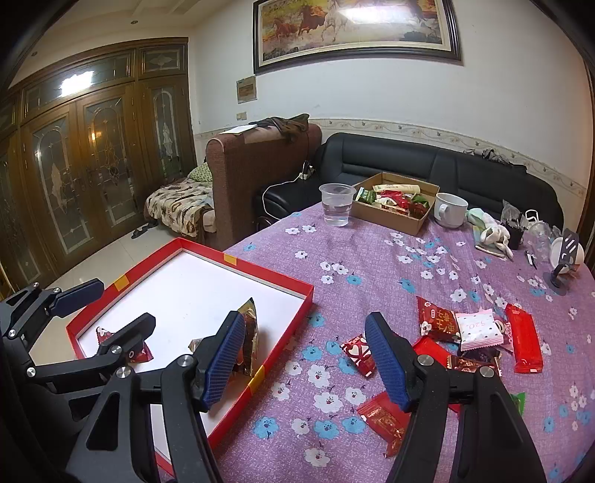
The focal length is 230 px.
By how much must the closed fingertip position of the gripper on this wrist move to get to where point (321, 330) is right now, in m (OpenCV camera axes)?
(0.020, 0.051, 0.128)

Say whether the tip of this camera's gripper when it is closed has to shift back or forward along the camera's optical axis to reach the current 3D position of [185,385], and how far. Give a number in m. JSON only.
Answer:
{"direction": "back", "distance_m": 0.068}

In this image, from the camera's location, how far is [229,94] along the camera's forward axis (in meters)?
2.105

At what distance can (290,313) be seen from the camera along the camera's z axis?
0.276 meters

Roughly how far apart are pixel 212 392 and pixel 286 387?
153mm

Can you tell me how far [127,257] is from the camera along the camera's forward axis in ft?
5.944

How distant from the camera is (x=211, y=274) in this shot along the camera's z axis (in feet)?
1.079

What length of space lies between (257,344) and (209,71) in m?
3.317

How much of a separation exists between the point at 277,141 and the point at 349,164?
0.526 meters

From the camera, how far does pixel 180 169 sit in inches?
109.20

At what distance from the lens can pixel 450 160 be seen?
1.143 m

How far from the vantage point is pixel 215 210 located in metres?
1.434

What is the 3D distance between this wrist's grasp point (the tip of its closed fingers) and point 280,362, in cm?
12.2

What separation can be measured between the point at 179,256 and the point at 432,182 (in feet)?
4.622

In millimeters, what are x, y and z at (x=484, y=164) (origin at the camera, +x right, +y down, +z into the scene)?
(1152, -588, 1033)

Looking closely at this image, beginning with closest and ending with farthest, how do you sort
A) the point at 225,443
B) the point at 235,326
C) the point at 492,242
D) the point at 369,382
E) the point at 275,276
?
the point at 235,326 < the point at 225,443 < the point at 369,382 < the point at 275,276 < the point at 492,242

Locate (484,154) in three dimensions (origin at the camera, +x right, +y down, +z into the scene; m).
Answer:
(1.226, -0.690, 1.073)

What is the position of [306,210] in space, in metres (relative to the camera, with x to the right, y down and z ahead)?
(0.007, -0.104, 0.523)

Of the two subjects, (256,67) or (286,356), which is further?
(256,67)

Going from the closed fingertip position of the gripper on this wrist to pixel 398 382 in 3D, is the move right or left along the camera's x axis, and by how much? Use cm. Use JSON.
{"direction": "right", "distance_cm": 3.4}

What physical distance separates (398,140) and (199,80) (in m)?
2.802

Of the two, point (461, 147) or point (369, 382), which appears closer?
point (369, 382)

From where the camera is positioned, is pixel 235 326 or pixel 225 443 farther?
pixel 225 443

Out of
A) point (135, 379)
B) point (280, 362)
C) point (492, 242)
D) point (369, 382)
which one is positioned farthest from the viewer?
point (492, 242)

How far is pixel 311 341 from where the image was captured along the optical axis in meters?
0.244

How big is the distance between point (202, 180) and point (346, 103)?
1.689 m

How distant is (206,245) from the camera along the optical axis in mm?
1698
